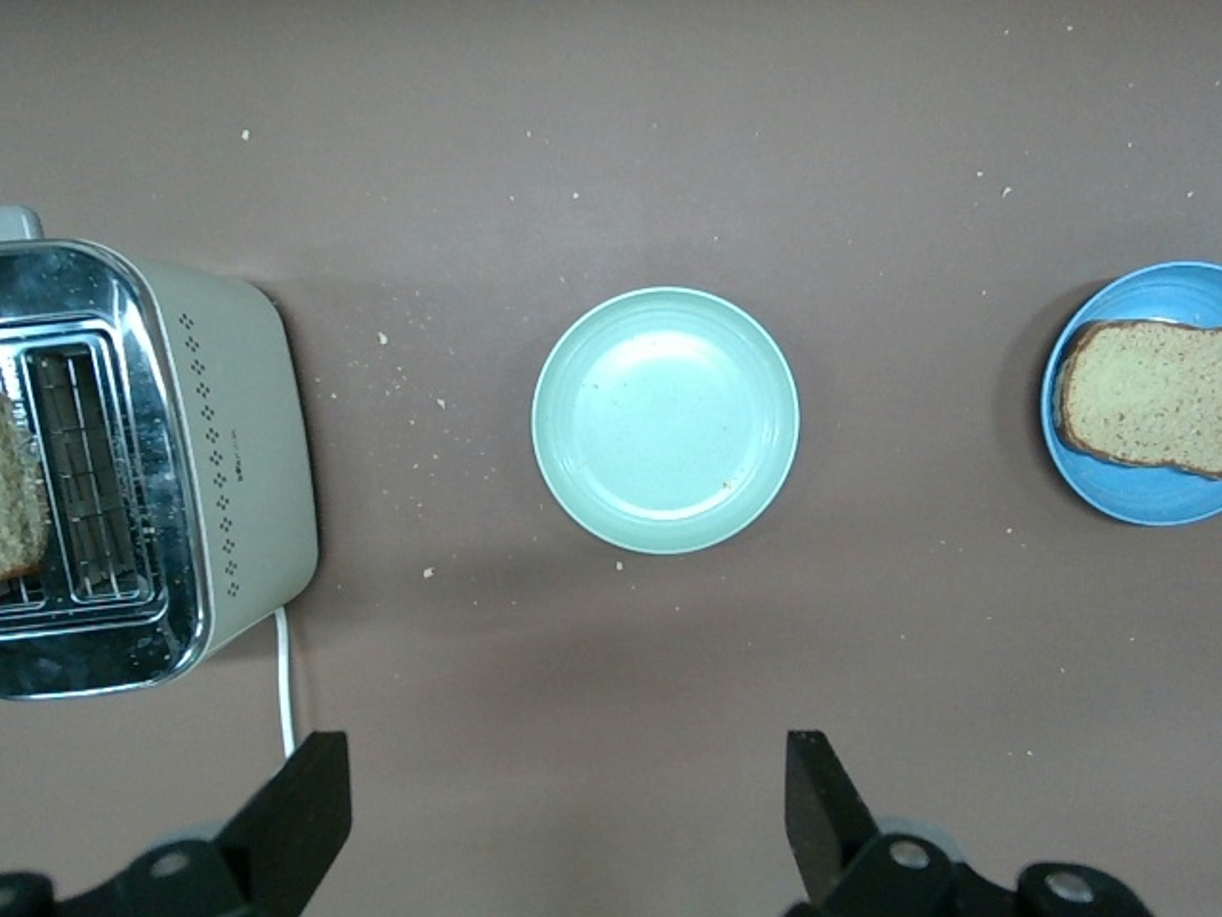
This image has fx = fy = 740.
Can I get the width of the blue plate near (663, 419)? Approximately 0.197 metres
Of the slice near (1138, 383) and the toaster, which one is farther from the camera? The slice
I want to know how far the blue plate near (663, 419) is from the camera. Approximately 0.567 metres
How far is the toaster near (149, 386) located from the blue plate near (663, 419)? Approximately 0.335 metres
